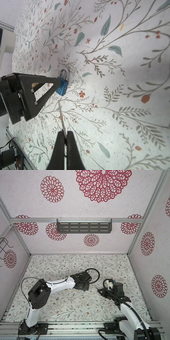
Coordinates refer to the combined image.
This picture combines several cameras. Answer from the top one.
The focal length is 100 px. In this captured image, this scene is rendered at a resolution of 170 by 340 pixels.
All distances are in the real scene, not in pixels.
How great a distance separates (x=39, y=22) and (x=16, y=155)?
0.573 m

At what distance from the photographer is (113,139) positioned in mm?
160

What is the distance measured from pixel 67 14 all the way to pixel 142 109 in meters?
0.255

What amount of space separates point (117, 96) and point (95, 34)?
115 millimetres

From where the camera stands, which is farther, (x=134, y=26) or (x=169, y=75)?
(x=134, y=26)

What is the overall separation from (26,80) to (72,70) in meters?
0.110

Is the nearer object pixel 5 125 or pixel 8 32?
pixel 8 32

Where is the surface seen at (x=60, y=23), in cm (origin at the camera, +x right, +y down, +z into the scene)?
(-7.1, -16.6, 26.0)

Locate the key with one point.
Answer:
(61,116)

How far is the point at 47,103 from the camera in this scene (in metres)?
0.279

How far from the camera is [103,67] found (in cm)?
17.5

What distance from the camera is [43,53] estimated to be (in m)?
0.314

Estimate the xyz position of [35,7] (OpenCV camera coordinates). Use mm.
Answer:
(-223, -329, 384)

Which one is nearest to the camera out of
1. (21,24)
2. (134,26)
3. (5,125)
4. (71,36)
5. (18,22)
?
(134,26)

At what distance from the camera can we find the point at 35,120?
1.078ft

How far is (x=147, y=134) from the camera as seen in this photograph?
136 millimetres

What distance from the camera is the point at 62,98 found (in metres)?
0.239

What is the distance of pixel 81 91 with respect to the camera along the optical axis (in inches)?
7.93
